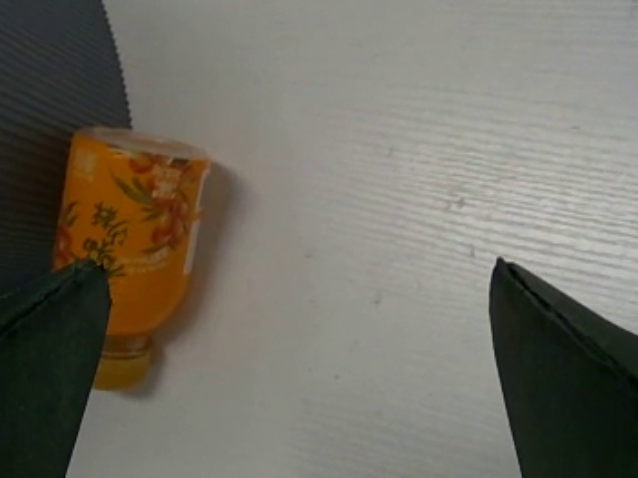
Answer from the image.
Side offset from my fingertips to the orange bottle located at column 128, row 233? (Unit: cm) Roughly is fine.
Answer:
8 centimetres left
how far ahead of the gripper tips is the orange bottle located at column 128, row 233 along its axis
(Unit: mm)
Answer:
About 100 millimetres
